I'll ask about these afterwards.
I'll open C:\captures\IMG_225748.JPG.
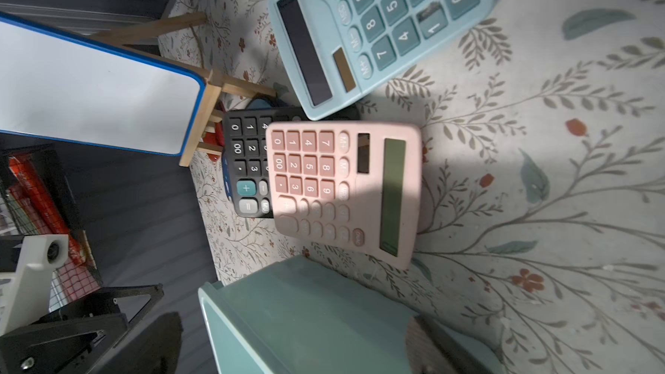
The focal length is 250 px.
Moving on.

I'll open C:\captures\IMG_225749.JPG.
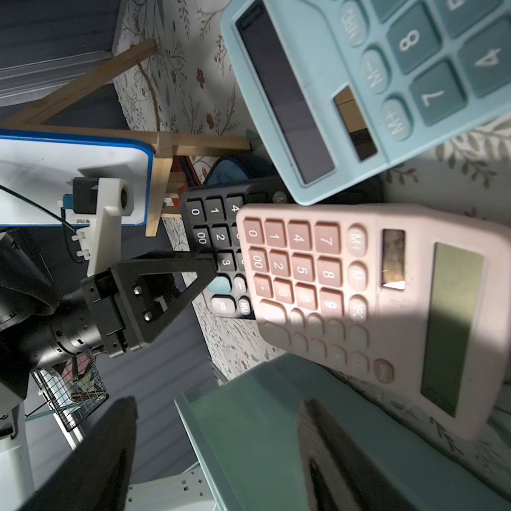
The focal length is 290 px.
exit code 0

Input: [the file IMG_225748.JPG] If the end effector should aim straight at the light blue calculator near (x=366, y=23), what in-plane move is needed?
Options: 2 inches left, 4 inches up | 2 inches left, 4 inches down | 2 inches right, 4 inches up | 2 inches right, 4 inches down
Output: 2 inches right, 4 inches up
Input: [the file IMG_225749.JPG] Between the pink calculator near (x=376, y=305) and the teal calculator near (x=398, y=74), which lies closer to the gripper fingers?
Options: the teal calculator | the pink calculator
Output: the pink calculator
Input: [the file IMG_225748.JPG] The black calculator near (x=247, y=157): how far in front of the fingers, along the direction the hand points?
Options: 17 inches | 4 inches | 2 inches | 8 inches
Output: 8 inches
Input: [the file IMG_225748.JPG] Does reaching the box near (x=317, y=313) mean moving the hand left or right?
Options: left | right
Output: right
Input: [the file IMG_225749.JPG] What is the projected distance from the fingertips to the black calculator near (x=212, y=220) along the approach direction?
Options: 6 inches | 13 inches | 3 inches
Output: 6 inches
